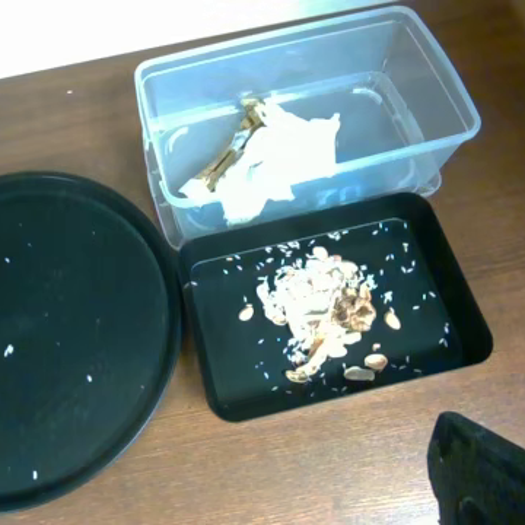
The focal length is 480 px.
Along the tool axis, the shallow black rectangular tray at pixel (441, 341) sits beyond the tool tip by 0.325 m.
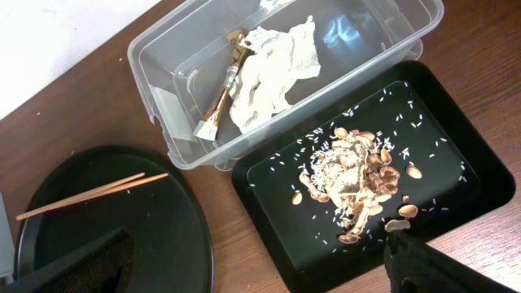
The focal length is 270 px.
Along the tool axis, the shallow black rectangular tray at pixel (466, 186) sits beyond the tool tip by 0.193 m.
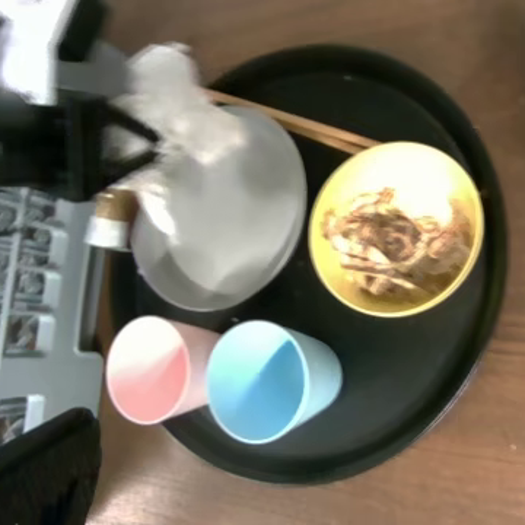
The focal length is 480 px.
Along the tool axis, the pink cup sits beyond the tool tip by 0.235 m.
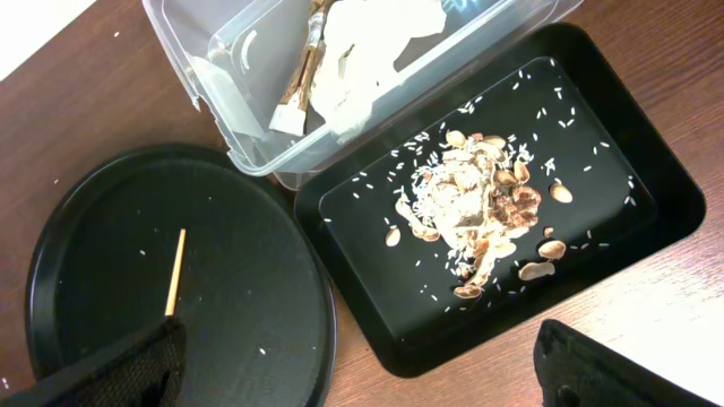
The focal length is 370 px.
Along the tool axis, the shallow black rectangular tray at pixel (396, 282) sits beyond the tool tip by 0.207 m.
